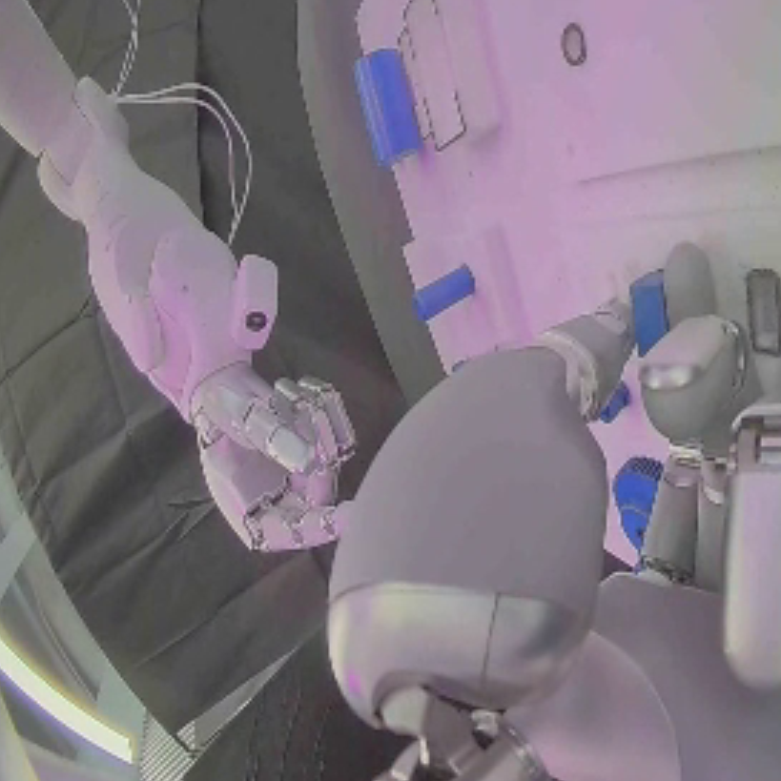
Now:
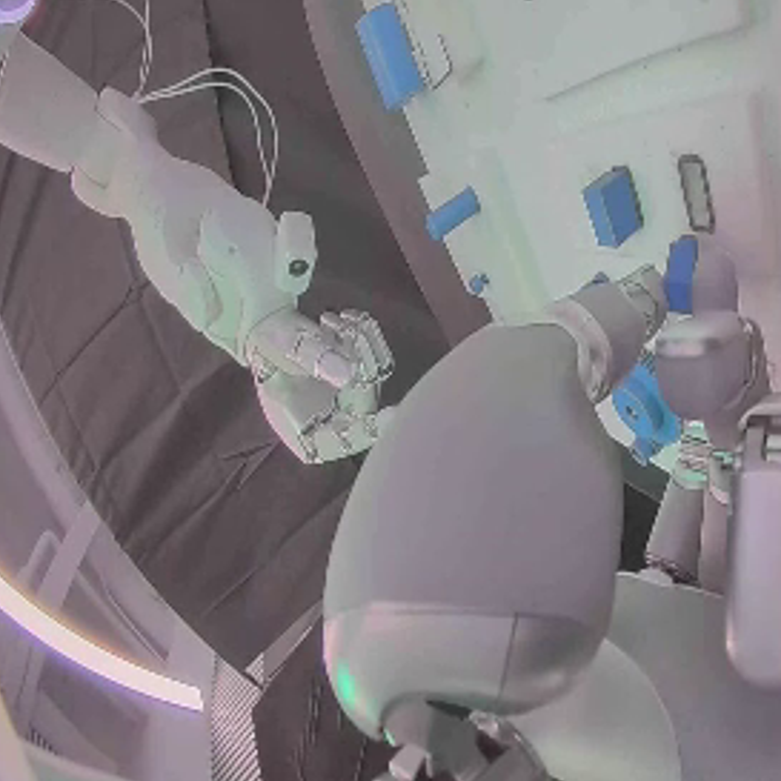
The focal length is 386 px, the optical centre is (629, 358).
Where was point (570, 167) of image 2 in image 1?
[600, 261]
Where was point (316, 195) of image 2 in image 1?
[282, 250]
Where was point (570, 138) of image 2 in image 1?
[607, 231]
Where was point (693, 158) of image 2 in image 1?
[768, 274]
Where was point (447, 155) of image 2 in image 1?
[441, 227]
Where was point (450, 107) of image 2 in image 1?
[449, 173]
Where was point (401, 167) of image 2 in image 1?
[385, 232]
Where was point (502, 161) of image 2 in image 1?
[508, 244]
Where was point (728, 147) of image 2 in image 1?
out of view
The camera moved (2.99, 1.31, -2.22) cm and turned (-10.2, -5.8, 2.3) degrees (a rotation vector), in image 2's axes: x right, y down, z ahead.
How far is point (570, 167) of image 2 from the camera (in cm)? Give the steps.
Same point in image 1: (600, 261)
Lens distortion: too large to triangulate
Depth ≈ 17.0 cm
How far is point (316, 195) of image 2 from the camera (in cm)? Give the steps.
Same point in image 1: (282, 250)
Lens distortion: too large to triangulate
Depth ≈ 86.9 cm
